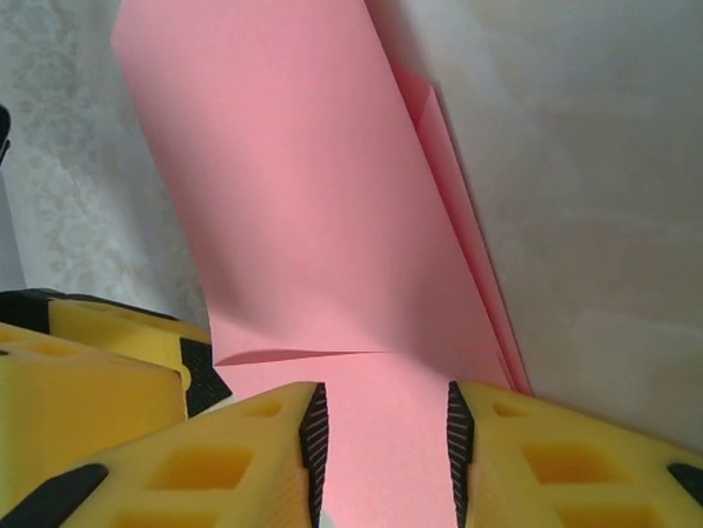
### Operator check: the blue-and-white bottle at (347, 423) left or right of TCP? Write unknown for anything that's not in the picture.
unknown

